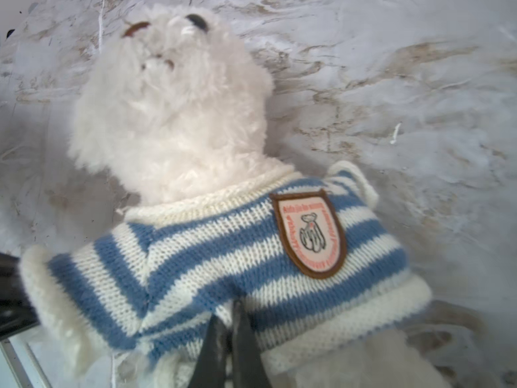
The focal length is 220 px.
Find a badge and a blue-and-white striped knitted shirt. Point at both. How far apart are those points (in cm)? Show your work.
Badge: pixel (312, 234), depth: about 8.9 cm
Blue-and-white striped knitted shirt: pixel (132, 292), depth: about 9.0 cm
Gap in the image plane: about 7.5 cm
Depth gap = 9.0 - 8.9 = 0.1 cm
Distance = sqrt(gap in the image plane^2 + depth gap^2) = sqrt(7.5^2 + 0.1^2) = 7.5 cm
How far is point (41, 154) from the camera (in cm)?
27.9
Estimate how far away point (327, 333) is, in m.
0.080
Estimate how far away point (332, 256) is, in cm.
8.6
